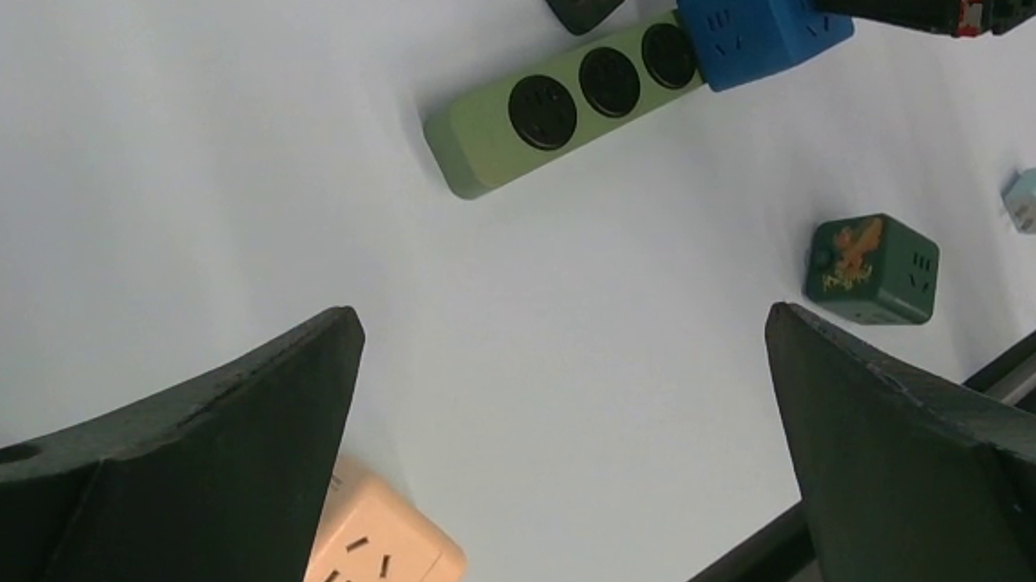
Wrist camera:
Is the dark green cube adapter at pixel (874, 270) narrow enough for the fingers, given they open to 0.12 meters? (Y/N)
Y.

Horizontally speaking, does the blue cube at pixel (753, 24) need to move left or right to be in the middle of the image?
left

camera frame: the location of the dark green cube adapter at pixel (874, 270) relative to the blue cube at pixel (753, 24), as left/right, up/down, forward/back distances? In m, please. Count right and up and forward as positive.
0.090, -0.128, 0.066

